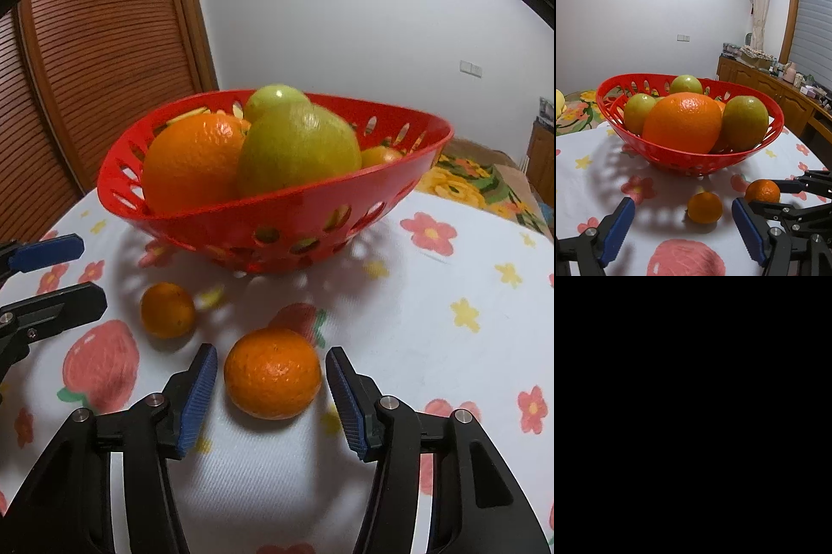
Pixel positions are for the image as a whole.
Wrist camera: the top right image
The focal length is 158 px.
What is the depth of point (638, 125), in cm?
18.7
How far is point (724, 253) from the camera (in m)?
0.143
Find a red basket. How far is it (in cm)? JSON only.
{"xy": [686, 162], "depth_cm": 13.1}
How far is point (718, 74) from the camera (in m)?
2.063
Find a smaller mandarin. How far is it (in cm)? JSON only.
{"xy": [704, 207], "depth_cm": 15.2}
